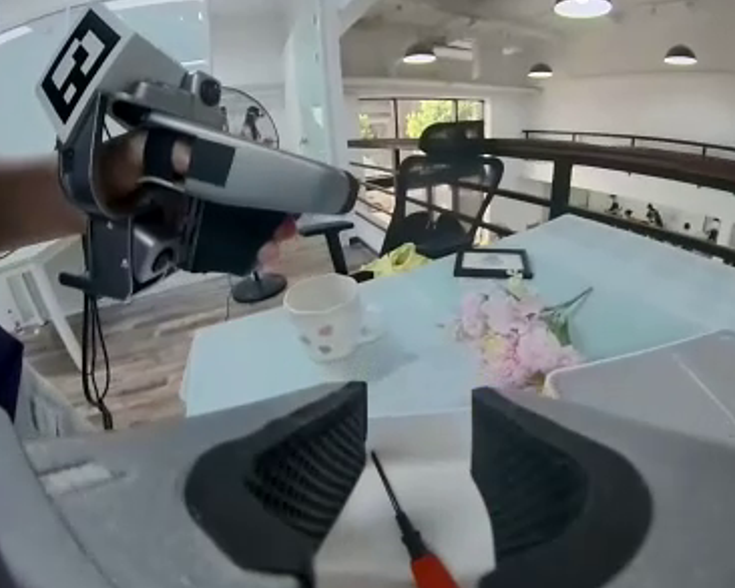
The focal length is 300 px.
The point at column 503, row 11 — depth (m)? About 3.318 meters.
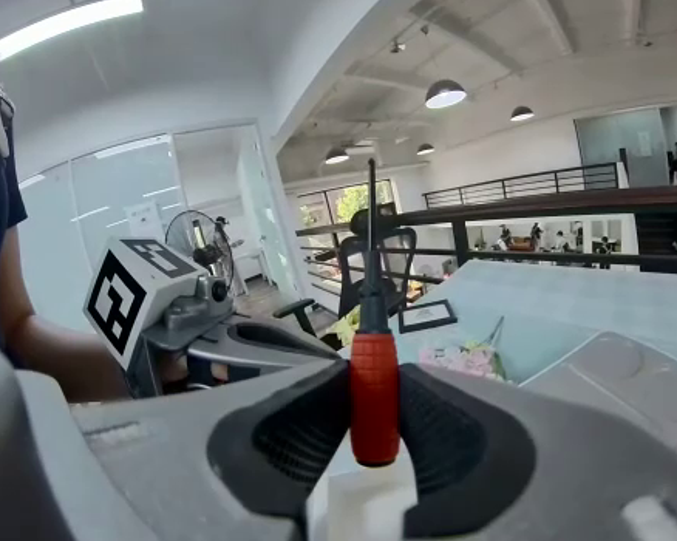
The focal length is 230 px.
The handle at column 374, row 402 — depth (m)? About 0.104 meters.
